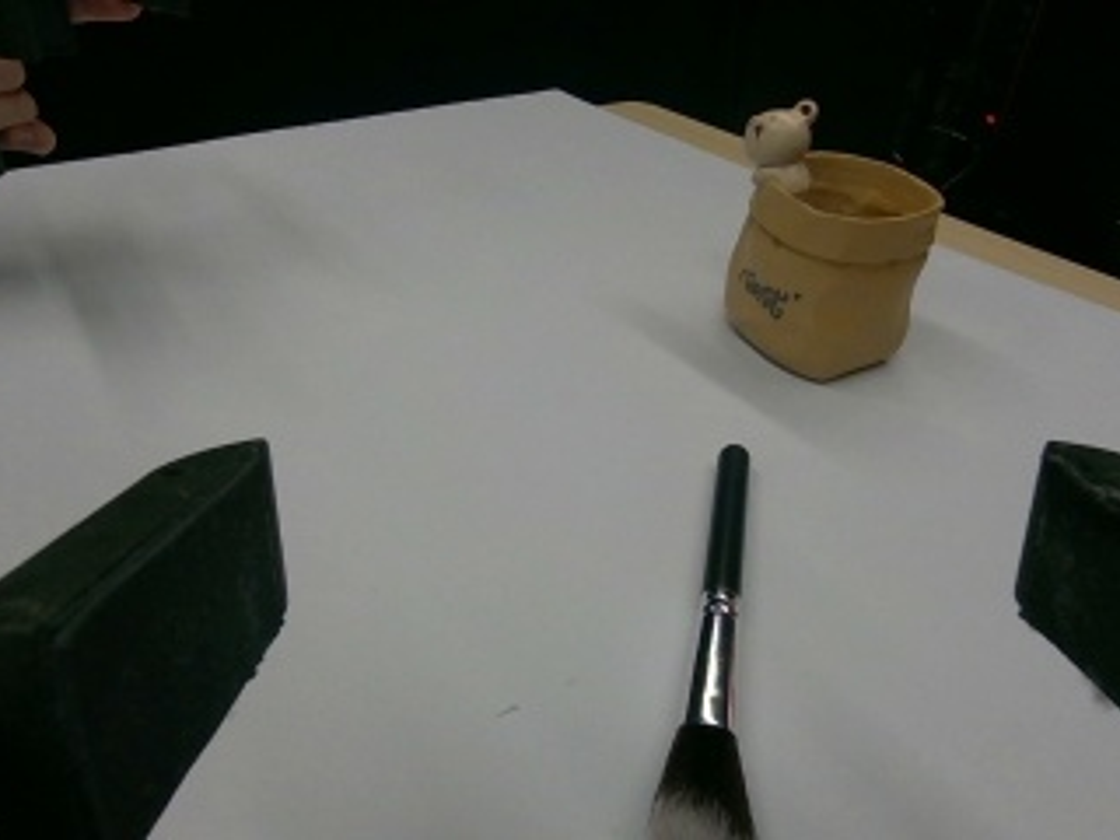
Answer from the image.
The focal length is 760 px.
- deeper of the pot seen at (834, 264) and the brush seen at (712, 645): the pot
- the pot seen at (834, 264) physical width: 7.6 cm
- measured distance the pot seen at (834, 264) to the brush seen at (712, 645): 16.6 cm
